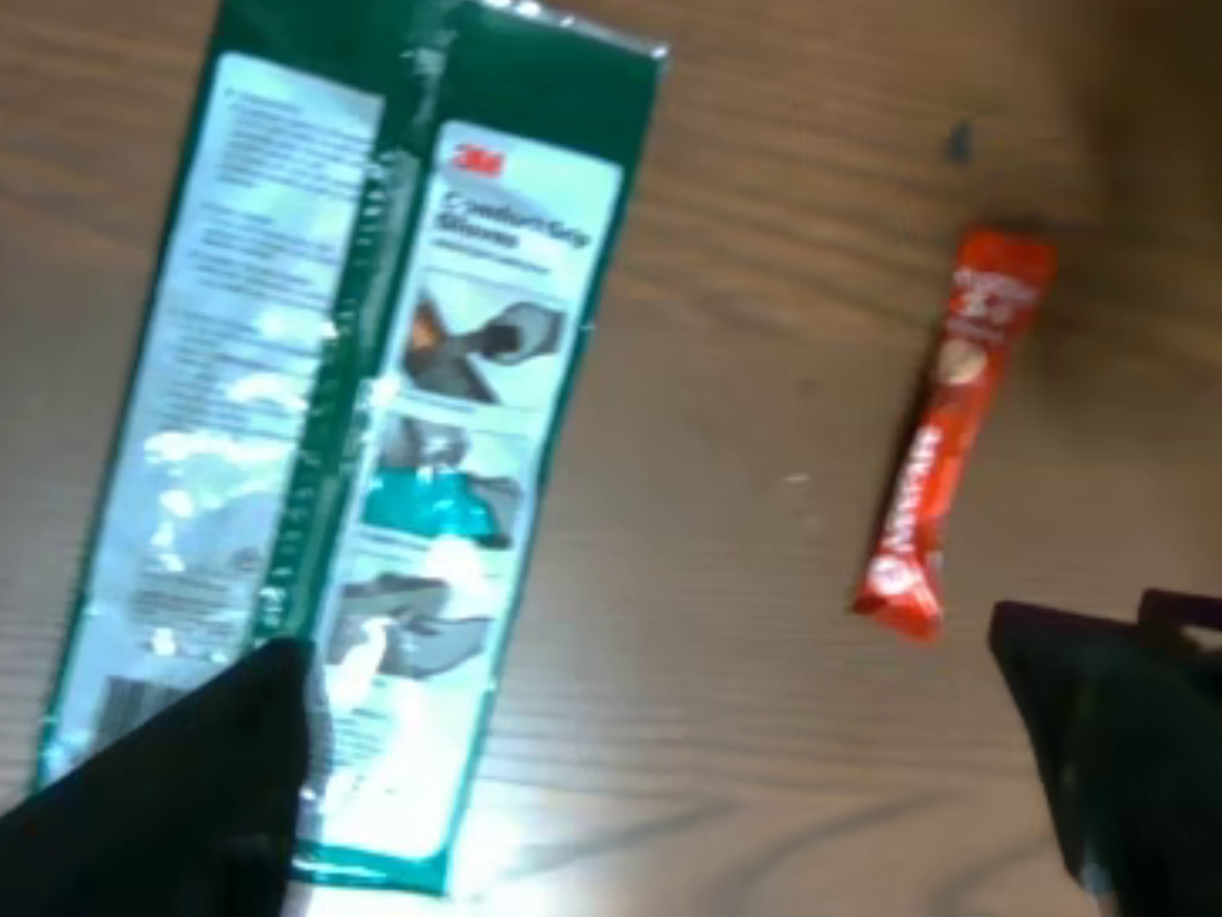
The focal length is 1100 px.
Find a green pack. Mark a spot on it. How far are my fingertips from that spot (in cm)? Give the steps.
Where the fingertips would meet: pixel (678, 699), depth ≈ 9.5 cm
Green pack: pixel (424, 112), depth ≈ 34.7 cm
Forward = object depth - fingertip depth = 34.7 - 9.5 = 25.2 cm
Right of the fingertips ≈ -8.3 cm
Down from the fingertips ≈ -9.8 cm
Distance = √(forward² + right² + down²) = √(25.2² + (-8.3)² + (-9.8)²) = 28.3 cm
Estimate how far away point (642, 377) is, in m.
0.39
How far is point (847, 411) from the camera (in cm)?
40.8
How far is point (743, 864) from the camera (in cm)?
41.8
